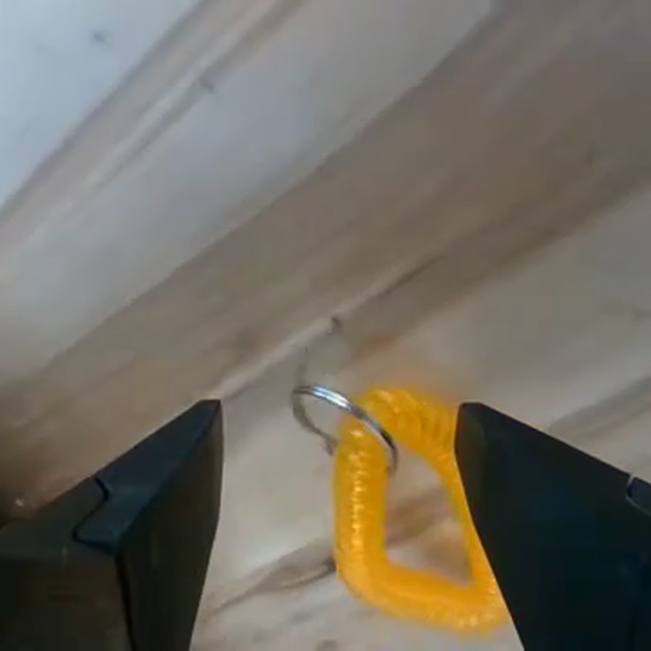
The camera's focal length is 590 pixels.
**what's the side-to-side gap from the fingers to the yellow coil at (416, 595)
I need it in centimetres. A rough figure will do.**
Probably 2 centimetres right.

